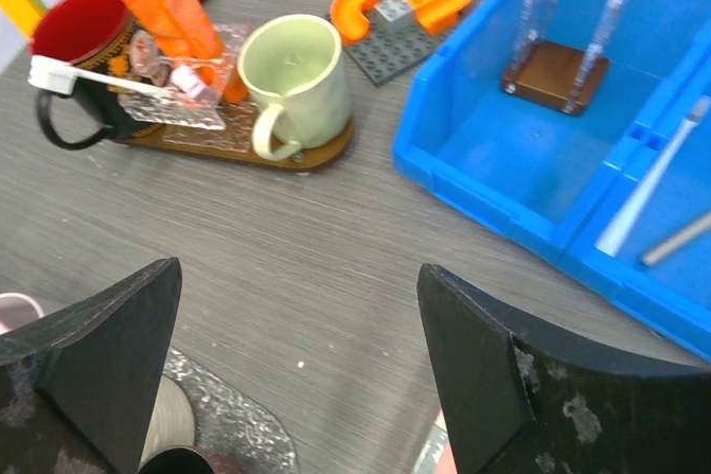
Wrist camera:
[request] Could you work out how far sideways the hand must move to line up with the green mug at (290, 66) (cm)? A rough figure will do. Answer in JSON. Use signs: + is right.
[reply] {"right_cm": -1}
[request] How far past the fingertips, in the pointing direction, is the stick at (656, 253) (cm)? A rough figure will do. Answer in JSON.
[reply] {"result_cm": 12}
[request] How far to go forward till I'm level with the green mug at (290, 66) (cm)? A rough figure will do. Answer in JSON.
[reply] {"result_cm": 31}
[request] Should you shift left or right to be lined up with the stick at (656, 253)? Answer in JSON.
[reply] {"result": "right"}
